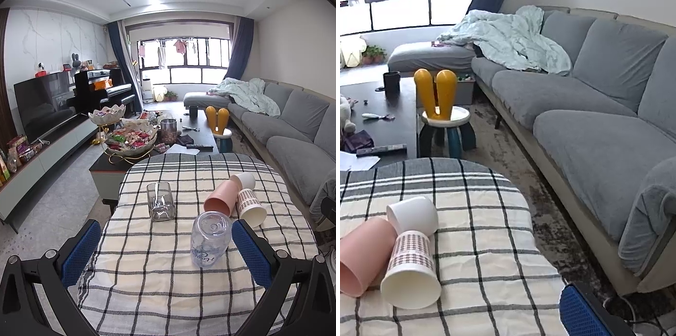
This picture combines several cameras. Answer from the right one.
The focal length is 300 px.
- Estimate depth: the grey sofa at <650, 129>. Answer in a sentence.
- The z-distance from the camera to the grey sofa at <650, 129> is 1.22 m.
- Estimate depth: point <586, 75>. Answer in a sentence.
- The z-distance from the camera to point <586, 75> is 1.83 m.
- Estimate depth: point <504, 173>. Answer in a sentence.
- The z-distance from the camera to point <504, 173> is 1.55 m.
- Estimate depth: point <402, 185>. Answer in a sentence.
- The z-distance from the camera to point <402, 185> is 0.55 m.
- Estimate depth: point <364, 281>. Answer in a sentence.
- The z-distance from the camera to point <364, 281> is 0.31 m.
